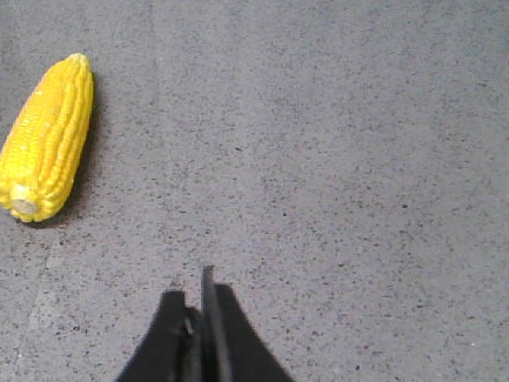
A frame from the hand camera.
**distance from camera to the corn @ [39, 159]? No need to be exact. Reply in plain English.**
In camera coordinates, the corn @ [39, 159] has a depth of 38 cm.

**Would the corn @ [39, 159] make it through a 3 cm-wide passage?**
no

